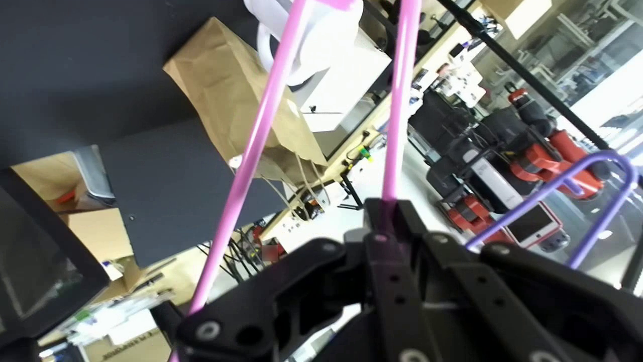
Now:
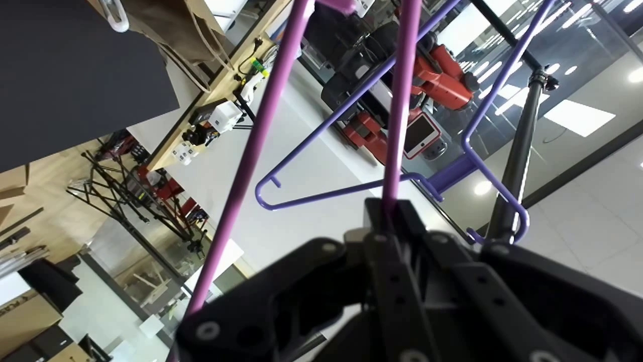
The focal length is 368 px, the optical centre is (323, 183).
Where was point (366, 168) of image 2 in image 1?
hidden
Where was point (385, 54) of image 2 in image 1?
[496, 139]
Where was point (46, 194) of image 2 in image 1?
hidden
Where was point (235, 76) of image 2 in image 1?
[343, 162]
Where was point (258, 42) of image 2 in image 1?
[365, 134]
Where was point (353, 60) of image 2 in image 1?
[461, 144]
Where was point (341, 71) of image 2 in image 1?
[448, 154]
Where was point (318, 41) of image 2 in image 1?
[424, 129]
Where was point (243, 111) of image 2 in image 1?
[347, 191]
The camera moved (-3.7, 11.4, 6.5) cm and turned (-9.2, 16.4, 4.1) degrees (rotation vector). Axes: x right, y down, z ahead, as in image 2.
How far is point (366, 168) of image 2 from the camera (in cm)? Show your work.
In image 1: hidden, so can't triangulate
Depth ≈ 248.8 cm
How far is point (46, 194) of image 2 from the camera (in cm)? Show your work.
In image 1: hidden, so can't triangulate
Depth ≈ 302.0 cm
